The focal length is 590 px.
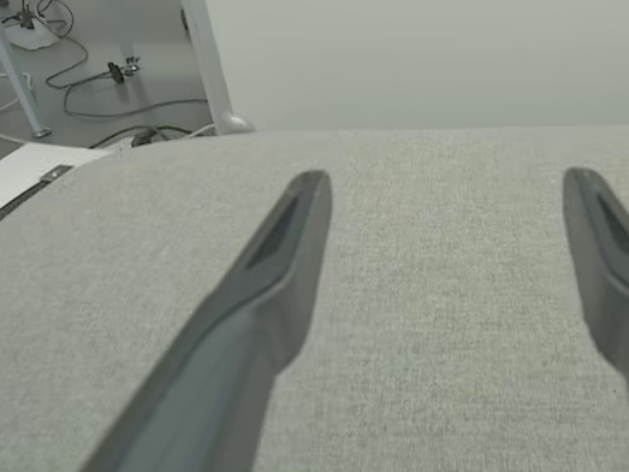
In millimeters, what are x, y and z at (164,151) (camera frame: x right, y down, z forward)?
(-115, -68, 478)

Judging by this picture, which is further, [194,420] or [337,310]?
[337,310]

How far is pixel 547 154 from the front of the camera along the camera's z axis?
0.366 meters

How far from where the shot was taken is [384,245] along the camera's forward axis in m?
0.316

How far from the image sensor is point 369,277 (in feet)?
0.981

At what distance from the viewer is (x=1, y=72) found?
166.3 cm

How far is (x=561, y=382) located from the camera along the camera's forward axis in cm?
23.2

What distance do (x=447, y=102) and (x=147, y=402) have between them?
0.631 metres

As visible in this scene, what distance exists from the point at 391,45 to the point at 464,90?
0.322ft

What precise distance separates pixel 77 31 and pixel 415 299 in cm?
196.9

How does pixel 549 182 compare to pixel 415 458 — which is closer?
pixel 415 458

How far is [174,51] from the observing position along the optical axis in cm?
172.6

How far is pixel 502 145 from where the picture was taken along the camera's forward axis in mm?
387

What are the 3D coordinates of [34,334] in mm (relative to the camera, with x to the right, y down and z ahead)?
(-134, 46, 322)

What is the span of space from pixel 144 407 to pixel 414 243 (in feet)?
0.835

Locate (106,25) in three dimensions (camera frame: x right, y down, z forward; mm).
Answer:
(-669, -683, 1959)

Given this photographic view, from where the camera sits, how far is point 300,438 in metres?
0.241

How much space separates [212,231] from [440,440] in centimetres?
18.6

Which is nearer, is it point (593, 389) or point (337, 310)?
point (593, 389)

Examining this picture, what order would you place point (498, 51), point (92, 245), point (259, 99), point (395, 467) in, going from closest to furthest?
1. point (395, 467)
2. point (92, 245)
3. point (498, 51)
4. point (259, 99)

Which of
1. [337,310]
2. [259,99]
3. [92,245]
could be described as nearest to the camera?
[337,310]

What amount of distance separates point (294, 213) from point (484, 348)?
18.0 centimetres

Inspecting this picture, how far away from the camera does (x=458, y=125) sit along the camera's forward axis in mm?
667
